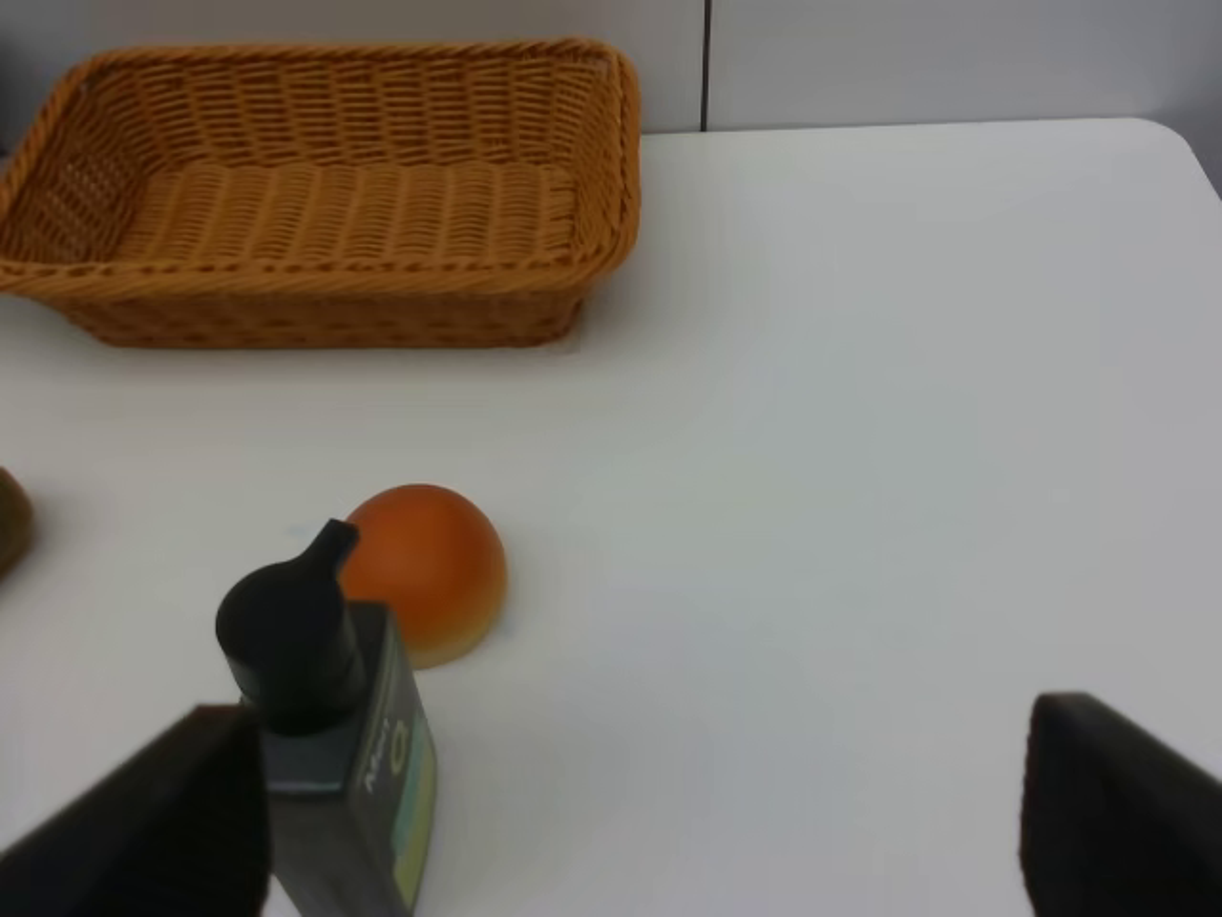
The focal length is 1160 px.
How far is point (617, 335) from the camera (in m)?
0.56
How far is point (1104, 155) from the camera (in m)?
0.65
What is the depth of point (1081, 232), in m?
0.60
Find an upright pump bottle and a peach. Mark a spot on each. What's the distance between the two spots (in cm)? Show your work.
Upright pump bottle: pixel (344, 765), depth: about 29.1 cm
Peach: pixel (424, 568), depth: about 40.7 cm
Offset in the image plane: about 3.8 cm
Depth offset = 40.7 - 29.1 = 11.6 cm
Distance = sqrt(offset in the image plane^2 + depth offset^2) = sqrt(3.8^2 + 11.6^2) = 12.2 cm
